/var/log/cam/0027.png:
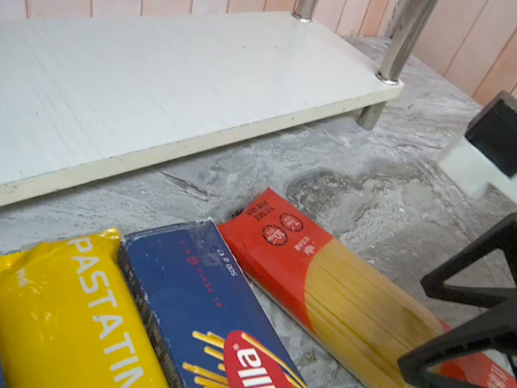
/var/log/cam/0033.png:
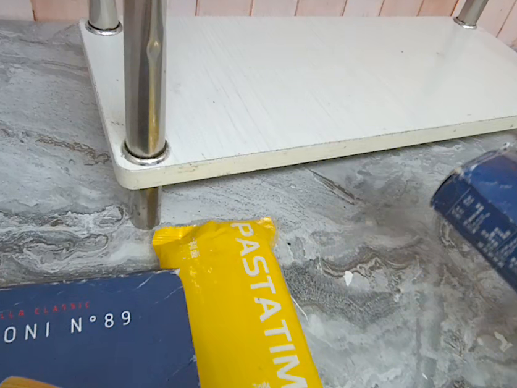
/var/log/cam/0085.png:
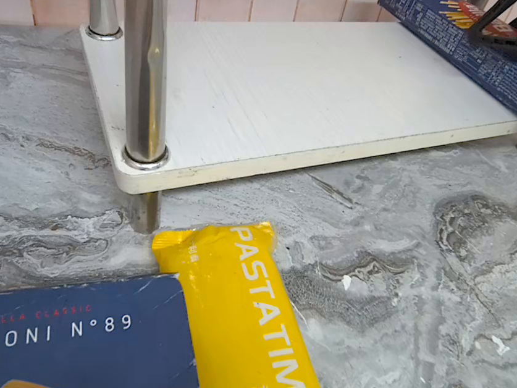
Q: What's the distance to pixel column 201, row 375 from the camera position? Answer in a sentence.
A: Seen from the camera, pixel column 201, row 375 lies at a depth of 22.3 centimeters.
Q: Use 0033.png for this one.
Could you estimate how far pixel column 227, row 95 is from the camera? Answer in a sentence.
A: From where the picture was taken, pixel column 227, row 95 is about 33.3 centimeters away.
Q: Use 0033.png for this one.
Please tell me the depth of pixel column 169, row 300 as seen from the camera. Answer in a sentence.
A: The camera is separated from pixel column 169, row 300 by 20.1 centimeters.
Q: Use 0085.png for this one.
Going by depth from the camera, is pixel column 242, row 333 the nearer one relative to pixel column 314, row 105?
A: yes
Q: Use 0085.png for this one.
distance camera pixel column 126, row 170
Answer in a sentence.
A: Pixel column 126, row 170 lies at roughly 26.2 centimeters from the camera.
